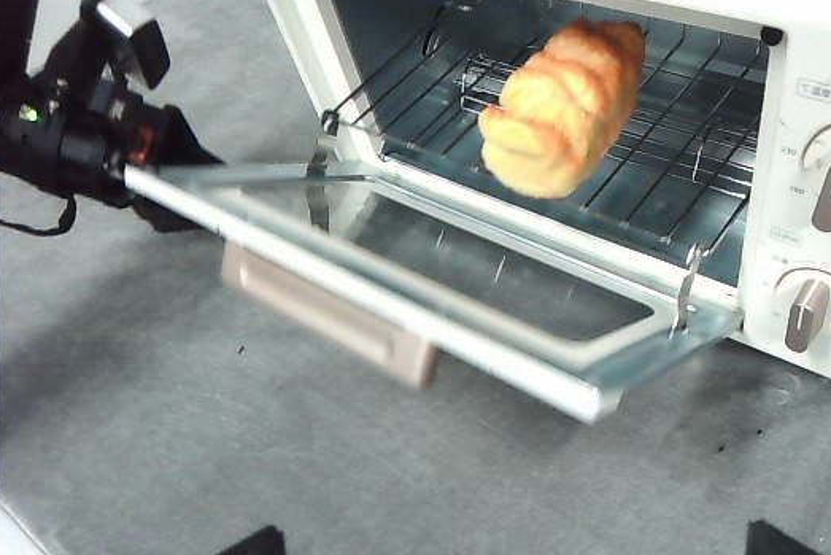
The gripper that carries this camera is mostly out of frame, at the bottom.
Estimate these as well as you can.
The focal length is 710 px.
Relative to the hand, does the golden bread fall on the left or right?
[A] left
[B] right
B

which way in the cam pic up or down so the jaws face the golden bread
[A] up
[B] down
A

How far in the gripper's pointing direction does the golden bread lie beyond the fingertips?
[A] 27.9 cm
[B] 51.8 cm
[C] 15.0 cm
A

